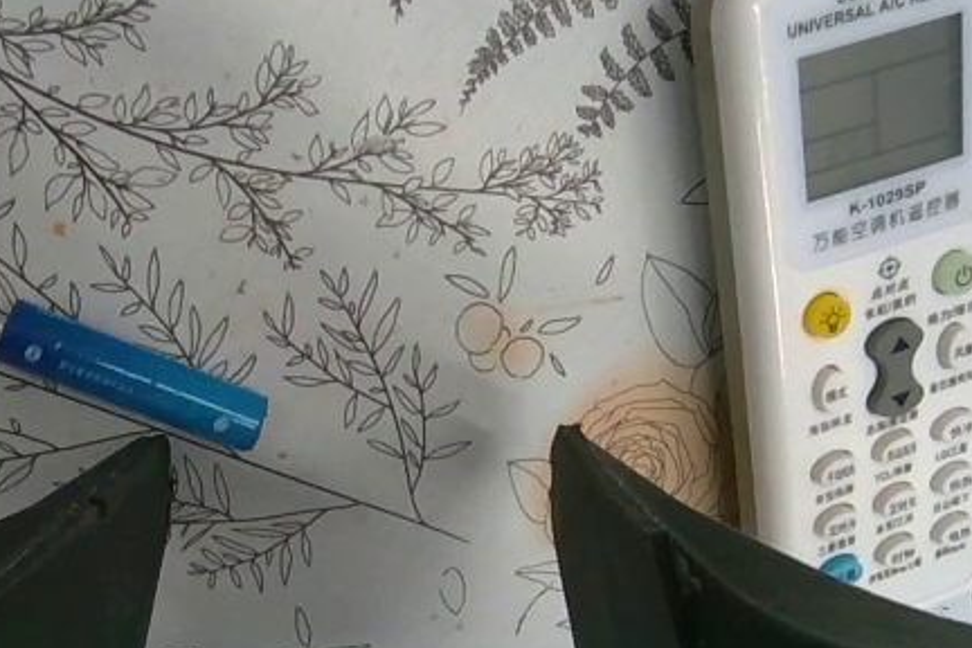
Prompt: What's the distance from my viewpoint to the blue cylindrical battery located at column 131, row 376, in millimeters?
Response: 144 mm

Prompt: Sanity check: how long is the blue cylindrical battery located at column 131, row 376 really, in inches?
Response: 1.8 in

